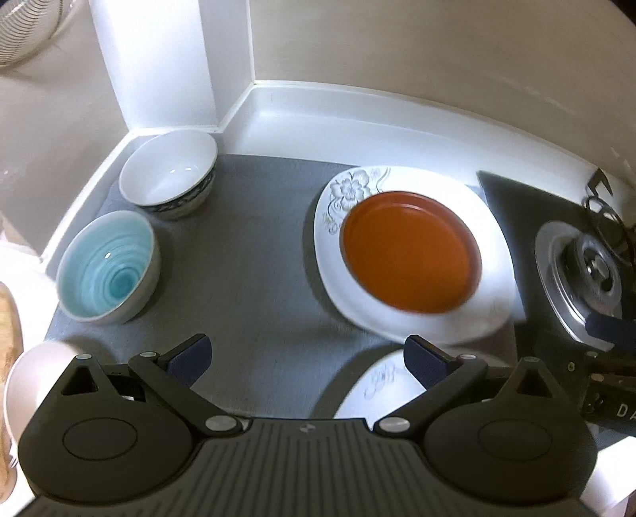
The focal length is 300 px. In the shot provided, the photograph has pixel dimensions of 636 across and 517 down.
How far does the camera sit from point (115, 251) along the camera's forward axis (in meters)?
0.26

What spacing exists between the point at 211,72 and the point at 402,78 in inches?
10.75

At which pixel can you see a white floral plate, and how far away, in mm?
(493, 247), 272 mm

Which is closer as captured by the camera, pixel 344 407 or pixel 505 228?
pixel 344 407

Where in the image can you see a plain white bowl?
(28, 382)

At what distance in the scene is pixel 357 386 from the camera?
0.20m

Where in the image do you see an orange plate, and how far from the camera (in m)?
(412, 253), 0.286 m

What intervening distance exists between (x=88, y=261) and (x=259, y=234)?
187 millimetres

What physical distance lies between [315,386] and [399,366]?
0.227 ft

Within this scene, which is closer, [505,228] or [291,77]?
[505,228]

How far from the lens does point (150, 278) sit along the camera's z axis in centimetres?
22.7

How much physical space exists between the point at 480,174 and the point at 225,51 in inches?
15.20

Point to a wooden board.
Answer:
(6, 318)

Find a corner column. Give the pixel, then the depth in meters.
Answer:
(155, 68), 0.251 meters

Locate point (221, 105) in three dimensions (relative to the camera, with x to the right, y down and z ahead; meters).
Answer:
(-0.110, -0.198, 0.317)

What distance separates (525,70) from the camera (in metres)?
0.28

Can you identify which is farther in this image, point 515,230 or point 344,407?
point 515,230

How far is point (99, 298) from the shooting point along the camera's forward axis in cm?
24.8

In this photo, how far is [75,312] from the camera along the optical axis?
20.5cm

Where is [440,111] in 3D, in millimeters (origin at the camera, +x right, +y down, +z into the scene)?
(201, -237, 381)

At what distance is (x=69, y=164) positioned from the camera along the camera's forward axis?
0.24 metres

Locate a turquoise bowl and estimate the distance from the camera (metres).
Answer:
(107, 267), 0.260 metres

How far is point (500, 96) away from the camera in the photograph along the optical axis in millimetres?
335
